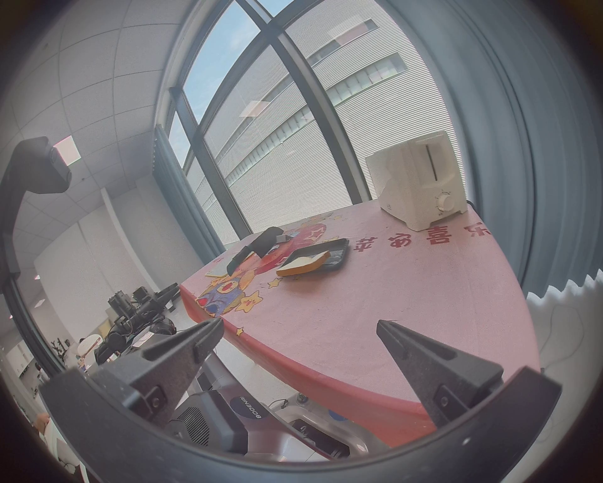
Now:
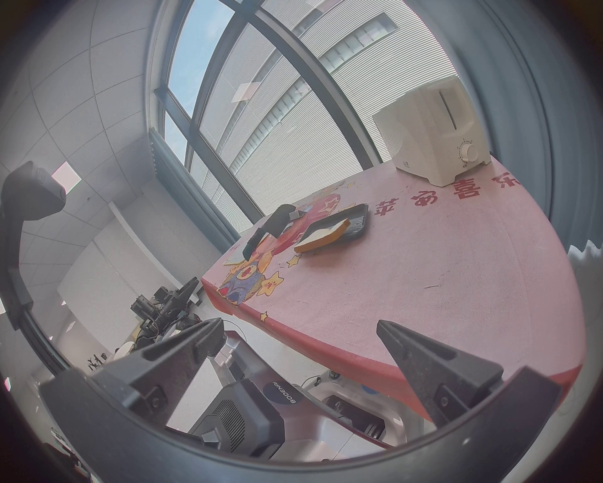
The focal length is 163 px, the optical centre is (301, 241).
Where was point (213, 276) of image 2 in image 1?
[192, 285]
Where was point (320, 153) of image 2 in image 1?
[315, 182]
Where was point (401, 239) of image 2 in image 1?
[373, 276]
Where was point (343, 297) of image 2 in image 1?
[314, 322]
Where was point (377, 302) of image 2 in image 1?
[343, 329]
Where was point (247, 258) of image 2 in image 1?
[230, 273]
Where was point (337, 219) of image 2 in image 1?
[319, 249]
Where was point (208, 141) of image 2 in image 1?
[210, 149]
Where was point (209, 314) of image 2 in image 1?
[182, 322]
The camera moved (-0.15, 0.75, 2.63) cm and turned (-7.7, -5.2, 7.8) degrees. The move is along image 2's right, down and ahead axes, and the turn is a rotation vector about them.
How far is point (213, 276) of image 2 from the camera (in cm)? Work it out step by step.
In image 1: (192, 285)
Lens distortion: too large to triangulate
Depth by eye ≈ 68.0 cm
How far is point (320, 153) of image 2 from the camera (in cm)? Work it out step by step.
In image 1: (315, 182)
Lens distortion: too large to triangulate
Depth by eye ≈ 97.5 cm
